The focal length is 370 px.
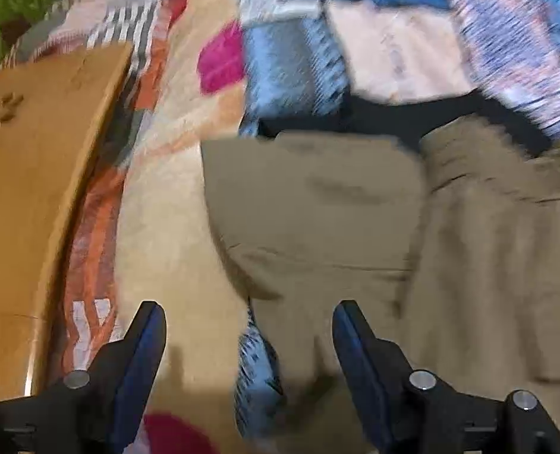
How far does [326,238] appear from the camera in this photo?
172 millimetres

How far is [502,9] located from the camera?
0.334m

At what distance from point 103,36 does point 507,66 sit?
555mm

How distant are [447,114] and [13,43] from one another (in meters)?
0.843

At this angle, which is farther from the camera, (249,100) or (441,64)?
(441,64)

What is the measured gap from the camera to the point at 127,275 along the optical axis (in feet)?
0.636

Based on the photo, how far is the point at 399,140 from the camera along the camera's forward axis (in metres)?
0.243

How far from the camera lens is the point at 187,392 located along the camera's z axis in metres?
0.157

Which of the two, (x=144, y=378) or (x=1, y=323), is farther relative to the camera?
(x=1, y=323)

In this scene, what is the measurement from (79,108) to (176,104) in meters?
0.112

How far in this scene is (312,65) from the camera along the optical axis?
0.891 feet

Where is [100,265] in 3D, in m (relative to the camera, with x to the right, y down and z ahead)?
(-0.141, 0.031, 0.262)

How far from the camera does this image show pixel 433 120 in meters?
0.265

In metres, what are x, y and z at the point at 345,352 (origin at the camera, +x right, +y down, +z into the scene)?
(0.019, 0.037, 0.101)

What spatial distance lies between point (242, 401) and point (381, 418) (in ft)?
0.290

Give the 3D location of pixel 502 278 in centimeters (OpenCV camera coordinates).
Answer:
(10.8, 2.5, 15.2)

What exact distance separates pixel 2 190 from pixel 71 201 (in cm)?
8.9

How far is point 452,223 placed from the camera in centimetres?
17.4

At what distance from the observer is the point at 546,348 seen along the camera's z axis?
0.417 ft

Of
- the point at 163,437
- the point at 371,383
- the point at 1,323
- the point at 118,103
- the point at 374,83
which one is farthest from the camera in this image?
the point at 118,103

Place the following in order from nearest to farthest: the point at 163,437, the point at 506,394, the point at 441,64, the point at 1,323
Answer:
the point at 506,394 → the point at 163,437 → the point at 1,323 → the point at 441,64

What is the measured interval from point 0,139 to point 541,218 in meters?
0.476

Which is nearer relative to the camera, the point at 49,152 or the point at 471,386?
the point at 471,386
